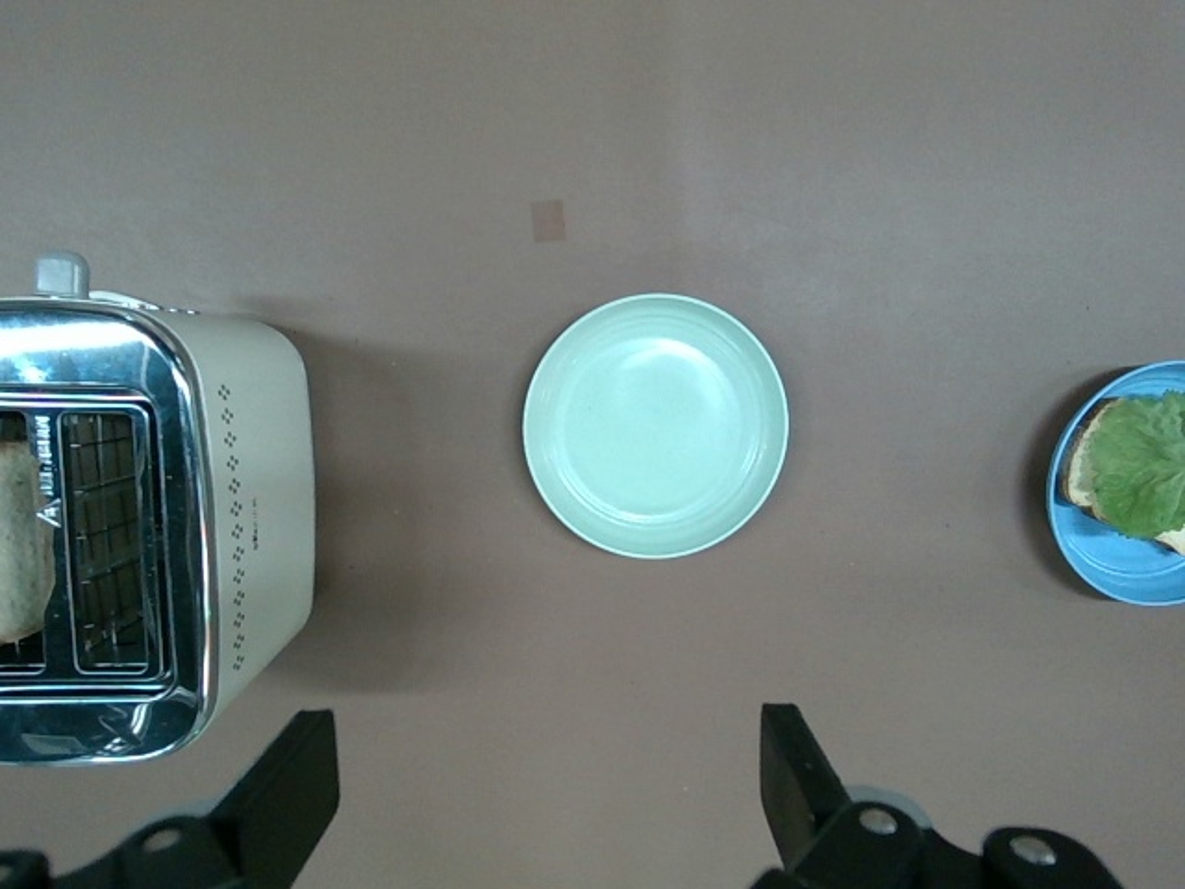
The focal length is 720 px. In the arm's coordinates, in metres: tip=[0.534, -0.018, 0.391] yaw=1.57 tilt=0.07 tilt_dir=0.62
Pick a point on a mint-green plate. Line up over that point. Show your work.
Mint-green plate: pixel (656, 417)
Spot straight below the gripper: (564, 461)
Offset right in the image ≈ 0.072 m
Offset up in the image ≈ 0.031 m
Image right, in the arm's axes = (cos(yaw), sin(yaw)) = (cos(1.57), sin(1.57)) = (0.001, 1.000)
Image up, in the arm's axes = (-sin(yaw), cos(yaw)) = (-1.000, 0.001)
Move = offset right × image right + offset up × image up = 0.072 × (0.001, 1.000) + 0.031 × (-1.000, 0.001) = (-0.031, 0.072) m
Goal = tip + move = (0.534, -0.018) + (-0.031, 0.072) = (0.503, 0.054) m
Length of the move = √((-0.031)² + 0.072²) = 0.078 m
Lined up already (within 0.02 m)? 0.078 ≥ 0.02, so no
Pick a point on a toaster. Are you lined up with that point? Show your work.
Toaster: pixel (158, 436)
Spot straight below the gripper: (564, 461)
Offset right in the image ≈ -0.204 m
Offset up in the image ≈ 0.045 m
Image right, in the arm's axes = (cos(yaw), sin(yaw)) = (cos(1.57), sin(1.57)) = (0.001, 1.000)
Image up, in the arm's axes = (-sin(yaw), cos(yaw)) = (-1.000, 0.001)
Move = offset right × image right + offset up × image up = -0.204 × (0.001, 1.000) + 0.045 × (-1.000, 0.001) = (-0.045, -0.204) m
Goal = tip + move = (0.534, -0.018) + (-0.045, -0.204) = (0.489, -0.222) m
Length of the move = √((-0.045)² + (-0.204)²) = 0.209 m
Lined up (within 0.02 m)? 0.209 ≥ 0.02, so no
